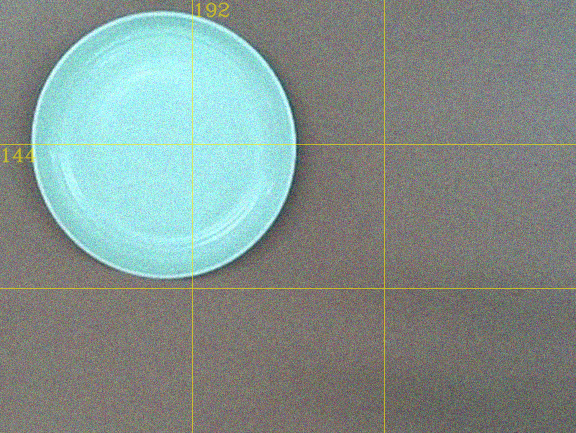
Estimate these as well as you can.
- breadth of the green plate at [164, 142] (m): 0.201
